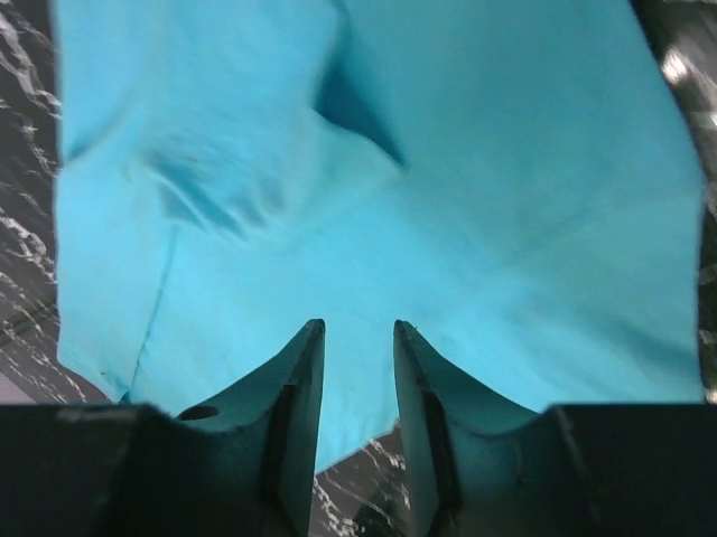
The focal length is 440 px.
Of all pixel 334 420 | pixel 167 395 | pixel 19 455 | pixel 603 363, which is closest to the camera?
pixel 19 455

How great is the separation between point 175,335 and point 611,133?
14.28 inches

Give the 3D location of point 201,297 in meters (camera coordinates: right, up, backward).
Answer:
(-0.124, -0.018, -0.336)

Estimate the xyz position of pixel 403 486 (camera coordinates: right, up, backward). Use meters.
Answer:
(0.033, -0.172, -0.352)

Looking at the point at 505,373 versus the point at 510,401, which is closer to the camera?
the point at 510,401

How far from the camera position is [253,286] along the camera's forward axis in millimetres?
299

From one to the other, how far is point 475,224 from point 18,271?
52.9 cm

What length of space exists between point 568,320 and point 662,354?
1.59 inches

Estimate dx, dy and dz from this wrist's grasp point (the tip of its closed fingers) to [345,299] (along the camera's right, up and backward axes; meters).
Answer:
(-0.009, 0.004, -0.114)

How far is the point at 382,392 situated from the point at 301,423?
210mm

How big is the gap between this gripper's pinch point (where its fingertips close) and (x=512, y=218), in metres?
0.09

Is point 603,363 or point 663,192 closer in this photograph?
point 663,192

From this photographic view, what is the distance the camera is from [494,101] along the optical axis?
16.7cm

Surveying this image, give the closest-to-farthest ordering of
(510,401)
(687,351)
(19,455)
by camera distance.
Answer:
1. (19,455)
2. (510,401)
3. (687,351)

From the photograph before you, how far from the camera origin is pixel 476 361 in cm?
24.1

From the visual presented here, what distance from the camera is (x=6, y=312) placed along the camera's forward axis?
23.18 inches

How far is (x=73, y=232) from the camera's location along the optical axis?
37.9 centimetres

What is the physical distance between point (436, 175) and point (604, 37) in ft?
0.26

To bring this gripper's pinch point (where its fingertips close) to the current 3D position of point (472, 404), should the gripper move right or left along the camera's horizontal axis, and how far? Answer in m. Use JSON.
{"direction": "right", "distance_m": 0.021}

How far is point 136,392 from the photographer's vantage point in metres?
0.52

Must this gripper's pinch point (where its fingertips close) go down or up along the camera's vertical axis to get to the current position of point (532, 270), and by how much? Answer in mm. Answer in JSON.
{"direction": "up", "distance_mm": 21}

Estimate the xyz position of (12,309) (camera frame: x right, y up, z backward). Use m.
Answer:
(-0.459, -0.047, -0.568)

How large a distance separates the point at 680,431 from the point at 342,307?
0.783ft

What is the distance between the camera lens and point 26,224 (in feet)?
1.37

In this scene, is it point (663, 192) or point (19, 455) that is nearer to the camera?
point (19, 455)

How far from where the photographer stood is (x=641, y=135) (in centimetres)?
15.2

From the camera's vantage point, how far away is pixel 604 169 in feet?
0.54
